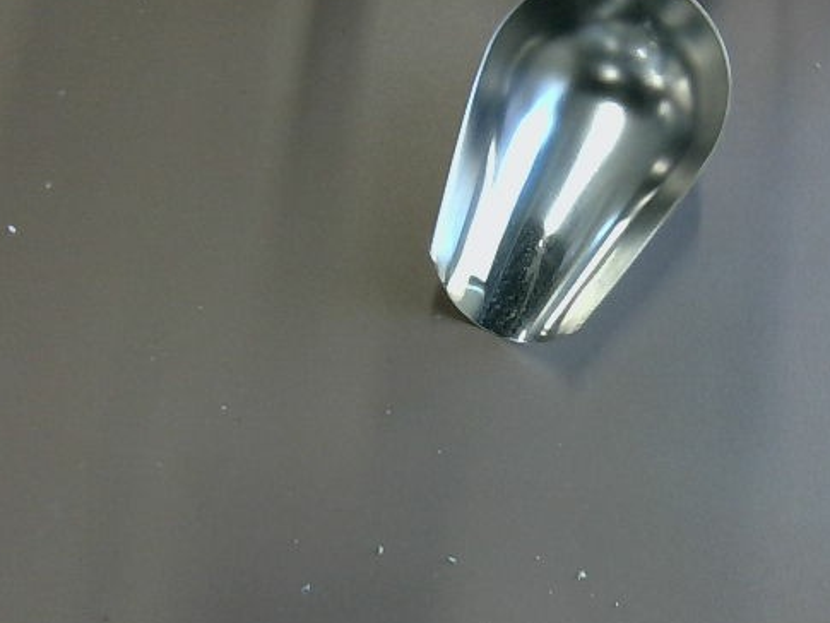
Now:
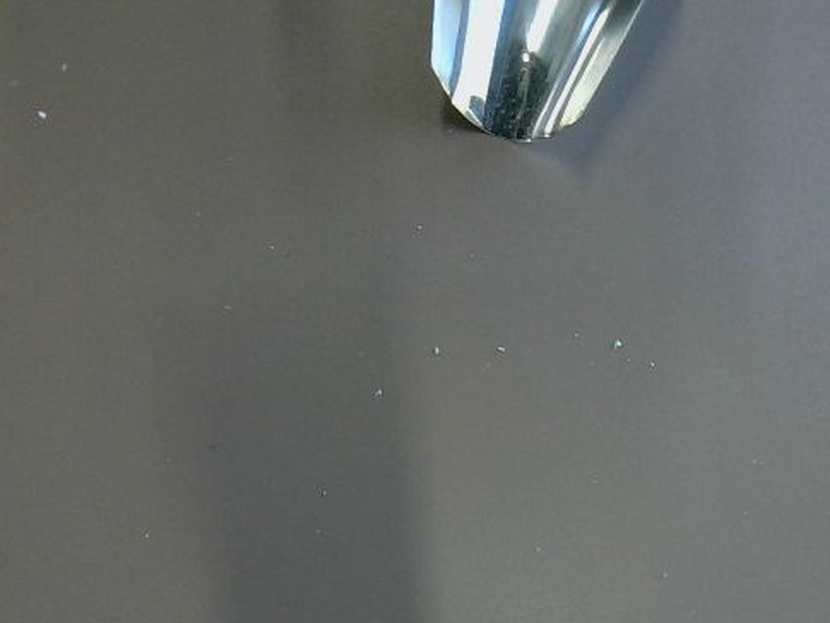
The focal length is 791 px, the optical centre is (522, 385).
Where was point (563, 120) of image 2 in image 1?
[561, 327]
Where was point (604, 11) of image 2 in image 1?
[622, 222]
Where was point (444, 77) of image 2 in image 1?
[441, 264]
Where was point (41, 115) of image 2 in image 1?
[11, 229]
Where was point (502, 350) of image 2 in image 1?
[453, 560]
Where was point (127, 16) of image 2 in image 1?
[127, 146]
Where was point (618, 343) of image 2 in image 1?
[583, 574]
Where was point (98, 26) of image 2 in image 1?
[94, 150]
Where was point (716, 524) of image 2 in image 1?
out of view
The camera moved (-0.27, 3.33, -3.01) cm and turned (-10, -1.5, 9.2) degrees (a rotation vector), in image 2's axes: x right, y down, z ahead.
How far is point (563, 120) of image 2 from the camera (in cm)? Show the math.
In image 1: (561, 327)
Lens distortion: small
With the camera's turn undone = (561, 327) rotated by (10, 1.5, -9.2) degrees = (562, 178)
Parallax in y = 178 - 120 = 58 px
Pixels from centre = 178 - 385 = -207 px
Depth = (focal length · move down - pixels from centre · move ahead) / parallax = (791 · 3.33 - (-207) · (-3.01)) / 58 = (2634.03 - 623.07) / 58 = 2010.96 / 58 = 34.7 cm
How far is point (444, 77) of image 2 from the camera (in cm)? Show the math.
In image 1: (441, 264)
Lens distortion: small
With the camera's turn undone = (441, 264) rotated by (10, 1.5, -9.2) degrees = (429, 132)
Parallax in y = 132 - 77 = 55 px
Pixels from centre = 132 - 385 = -253 px
Depth = (focal length · move down - pixels from centre · move ahead) / parallax = (791 · 3.33 - (-253) · (-3.01)) / 55 = (2634.03 - 761.53) / 55 = 1872.5 / 55 = 34.0 cm
